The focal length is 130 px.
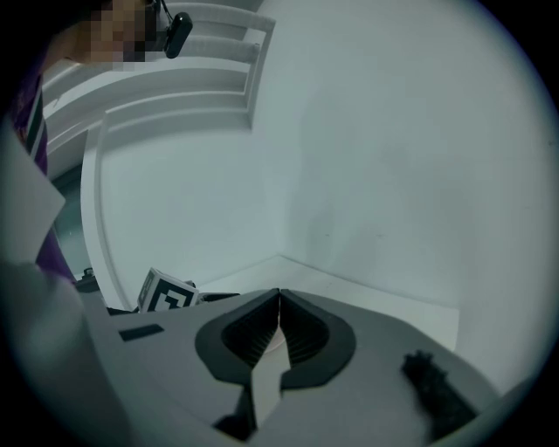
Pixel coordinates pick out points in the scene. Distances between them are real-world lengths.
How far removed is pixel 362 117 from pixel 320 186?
9.20 inches

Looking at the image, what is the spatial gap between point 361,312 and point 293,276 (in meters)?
0.484

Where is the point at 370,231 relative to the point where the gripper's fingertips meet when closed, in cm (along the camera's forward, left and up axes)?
(20.0, -24.2, 3.0)

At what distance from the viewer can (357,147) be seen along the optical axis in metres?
0.278

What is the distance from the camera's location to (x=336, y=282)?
405mm

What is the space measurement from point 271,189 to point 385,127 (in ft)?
1.842

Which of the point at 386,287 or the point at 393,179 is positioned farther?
the point at 386,287

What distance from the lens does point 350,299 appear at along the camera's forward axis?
0.313 m

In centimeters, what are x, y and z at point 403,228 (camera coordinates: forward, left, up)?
(23.4, -27.4, -1.2)

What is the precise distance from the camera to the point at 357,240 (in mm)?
346

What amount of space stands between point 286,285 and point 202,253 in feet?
1.450

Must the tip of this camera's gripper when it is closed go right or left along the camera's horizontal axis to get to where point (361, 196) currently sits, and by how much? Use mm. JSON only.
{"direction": "right", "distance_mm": 215}

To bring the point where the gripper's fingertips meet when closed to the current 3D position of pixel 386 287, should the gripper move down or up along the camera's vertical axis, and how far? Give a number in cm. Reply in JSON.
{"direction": "down", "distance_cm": 12.5}

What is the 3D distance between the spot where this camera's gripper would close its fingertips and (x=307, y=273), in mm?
447

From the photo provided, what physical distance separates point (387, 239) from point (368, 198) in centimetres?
11.3

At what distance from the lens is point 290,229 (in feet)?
2.050

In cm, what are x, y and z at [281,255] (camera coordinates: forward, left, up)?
(75.7, -0.4, -18.9)

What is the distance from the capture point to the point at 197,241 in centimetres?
59.2

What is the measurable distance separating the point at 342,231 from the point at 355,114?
32.7cm

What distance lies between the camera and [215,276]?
2.048ft

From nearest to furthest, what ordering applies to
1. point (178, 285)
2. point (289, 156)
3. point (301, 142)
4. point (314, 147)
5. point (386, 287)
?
point (178, 285), point (386, 287), point (314, 147), point (301, 142), point (289, 156)

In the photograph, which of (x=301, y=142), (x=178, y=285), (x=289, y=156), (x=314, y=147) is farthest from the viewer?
(x=289, y=156)

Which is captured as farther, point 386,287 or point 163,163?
point 163,163

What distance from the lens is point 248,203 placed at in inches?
28.74

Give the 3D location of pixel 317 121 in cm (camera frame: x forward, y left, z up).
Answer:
(34.7, -11.5, 31.8)

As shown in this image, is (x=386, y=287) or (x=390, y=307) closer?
(x=390, y=307)

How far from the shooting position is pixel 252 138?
740mm
